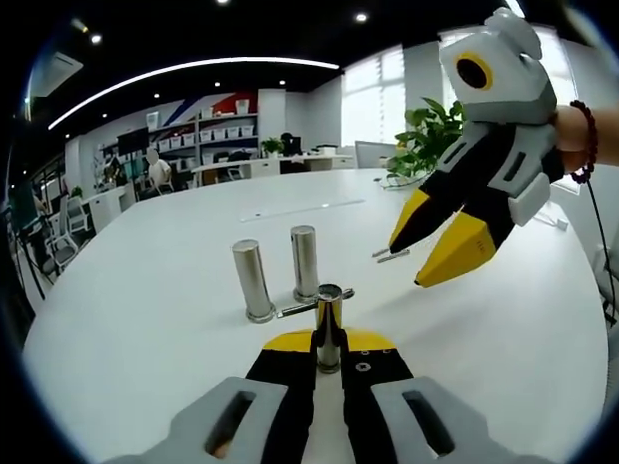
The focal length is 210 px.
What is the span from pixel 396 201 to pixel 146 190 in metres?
4.475

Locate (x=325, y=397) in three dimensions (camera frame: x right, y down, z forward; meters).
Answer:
(0.008, 0.097, 0.097)

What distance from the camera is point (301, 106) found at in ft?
17.320

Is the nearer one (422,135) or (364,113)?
(422,135)

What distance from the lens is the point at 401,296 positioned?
0.178m

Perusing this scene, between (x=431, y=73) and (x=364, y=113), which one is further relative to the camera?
(x=364, y=113)

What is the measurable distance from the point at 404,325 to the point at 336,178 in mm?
769

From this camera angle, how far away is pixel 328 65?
11.090 feet

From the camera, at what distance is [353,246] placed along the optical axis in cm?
27.9

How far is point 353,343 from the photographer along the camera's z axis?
0.085 metres

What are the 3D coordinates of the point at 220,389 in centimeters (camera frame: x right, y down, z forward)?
(-3.0, 5.1, 5.0)

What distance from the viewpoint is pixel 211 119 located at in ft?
13.870

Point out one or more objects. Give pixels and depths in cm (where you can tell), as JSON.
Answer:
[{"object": "thin cotter pin", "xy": [303, 308]}, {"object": "held pin", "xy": [330, 312], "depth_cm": 9.6}]

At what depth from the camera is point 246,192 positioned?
0.648 metres

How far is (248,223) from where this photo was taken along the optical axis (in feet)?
1.234

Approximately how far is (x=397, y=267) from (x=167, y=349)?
0.802 ft

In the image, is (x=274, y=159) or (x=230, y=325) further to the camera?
(x=274, y=159)

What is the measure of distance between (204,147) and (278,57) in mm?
2679
